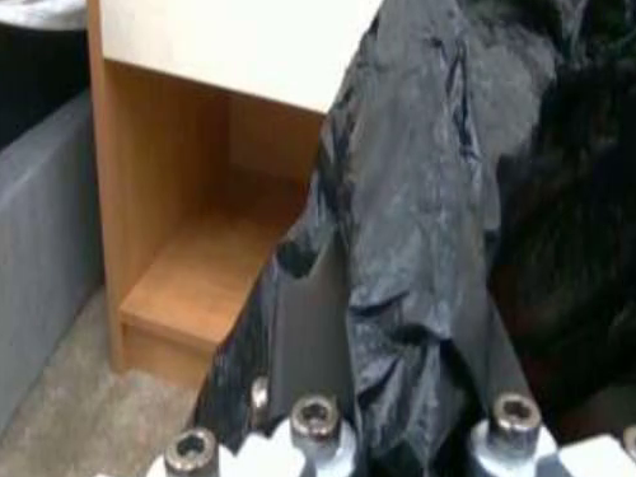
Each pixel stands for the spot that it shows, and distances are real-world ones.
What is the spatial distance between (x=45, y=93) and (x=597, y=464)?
0.664m

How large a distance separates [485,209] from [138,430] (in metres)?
0.589

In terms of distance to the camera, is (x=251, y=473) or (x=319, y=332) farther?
(x=319, y=332)

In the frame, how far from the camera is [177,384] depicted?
688 mm

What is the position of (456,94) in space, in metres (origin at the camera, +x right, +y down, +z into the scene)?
(0.027, -0.021, 0.122)

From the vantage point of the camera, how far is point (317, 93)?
506mm

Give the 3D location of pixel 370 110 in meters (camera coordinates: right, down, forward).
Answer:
(0.011, -0.019, 0.124)

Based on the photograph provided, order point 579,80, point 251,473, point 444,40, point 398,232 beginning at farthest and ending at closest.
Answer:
point 579,80 → point 444,40 → point 398,232 → point 251,473

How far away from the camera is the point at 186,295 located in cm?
68.8

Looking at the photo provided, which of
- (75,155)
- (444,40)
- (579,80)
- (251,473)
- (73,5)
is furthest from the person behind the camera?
(75,155)

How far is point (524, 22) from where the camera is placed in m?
0.147

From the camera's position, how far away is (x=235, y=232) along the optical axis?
31.05 inches

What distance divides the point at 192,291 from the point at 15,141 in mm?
214

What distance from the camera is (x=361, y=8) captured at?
467 millimetres

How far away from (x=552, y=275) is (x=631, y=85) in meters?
0.053

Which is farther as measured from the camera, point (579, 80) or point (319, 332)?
point (579, 80)

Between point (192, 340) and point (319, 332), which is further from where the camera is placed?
point (192, 340)

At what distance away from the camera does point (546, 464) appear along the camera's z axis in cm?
8.7

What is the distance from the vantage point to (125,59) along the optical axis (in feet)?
1.782

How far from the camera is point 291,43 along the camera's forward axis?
0.493 meters

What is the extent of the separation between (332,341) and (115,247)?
0.562 meters

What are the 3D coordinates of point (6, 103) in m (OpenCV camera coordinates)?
(-0.297, -0.097, 0.595)
